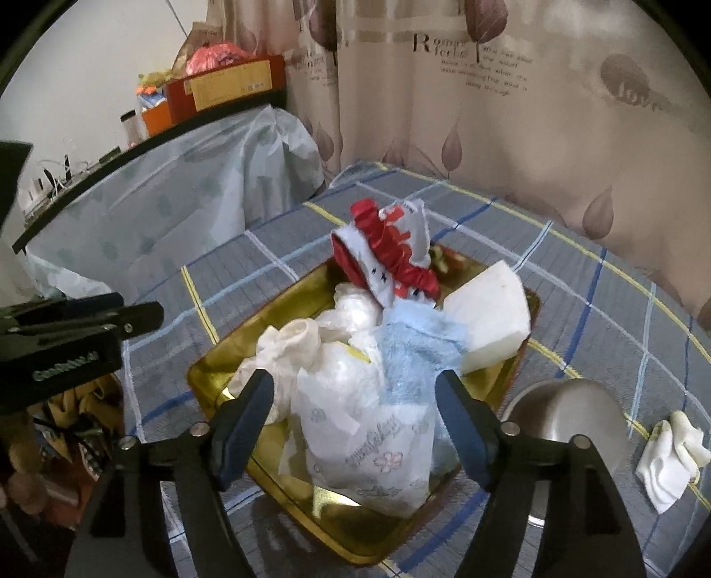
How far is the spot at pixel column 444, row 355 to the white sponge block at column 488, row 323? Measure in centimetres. approx. 4.4 centimetres
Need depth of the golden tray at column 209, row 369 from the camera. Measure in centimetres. approx. 18.1 centimetres
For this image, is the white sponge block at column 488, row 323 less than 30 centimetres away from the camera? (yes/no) yes
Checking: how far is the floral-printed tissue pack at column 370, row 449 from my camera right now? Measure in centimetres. approx. 11.5 centimetres
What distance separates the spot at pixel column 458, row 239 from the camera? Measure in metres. approx. 0.325 metres
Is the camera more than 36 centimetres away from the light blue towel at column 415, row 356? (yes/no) no
